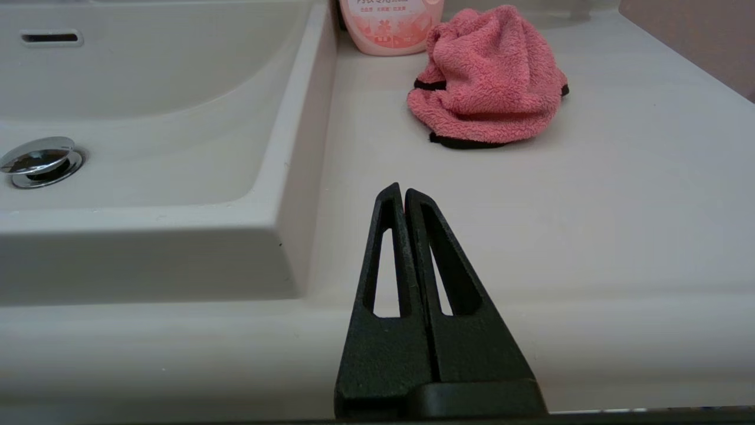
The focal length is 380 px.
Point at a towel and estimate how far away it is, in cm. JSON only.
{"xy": [487, 77], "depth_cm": 28.3}
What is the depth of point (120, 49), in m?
0.399
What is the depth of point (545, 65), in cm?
30.2
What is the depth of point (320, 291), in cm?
21.8
